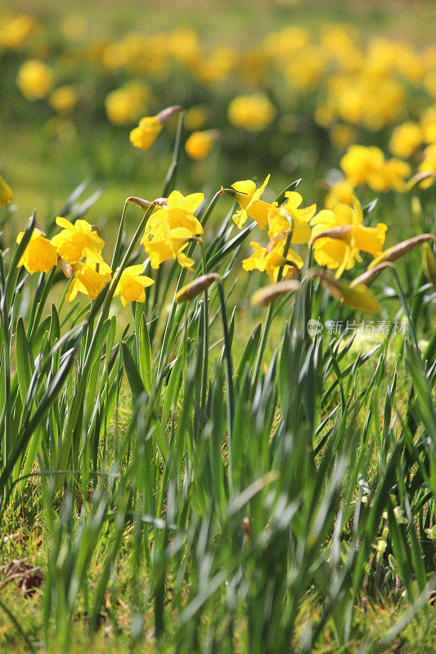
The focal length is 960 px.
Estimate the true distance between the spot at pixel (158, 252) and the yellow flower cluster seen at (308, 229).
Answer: 0.140 m.
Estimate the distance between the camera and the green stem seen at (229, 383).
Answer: 0.886 m.
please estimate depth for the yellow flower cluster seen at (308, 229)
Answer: 0.879 m.
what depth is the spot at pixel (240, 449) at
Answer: 0.843 m.
